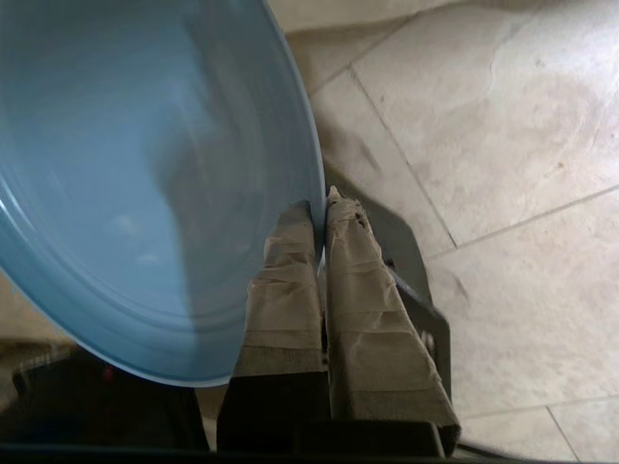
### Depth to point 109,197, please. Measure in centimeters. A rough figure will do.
19

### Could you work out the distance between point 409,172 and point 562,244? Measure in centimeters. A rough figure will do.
24

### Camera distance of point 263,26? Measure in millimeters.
113

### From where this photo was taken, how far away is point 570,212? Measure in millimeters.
595

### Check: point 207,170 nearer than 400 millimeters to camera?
Yes

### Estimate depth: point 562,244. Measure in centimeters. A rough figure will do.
61

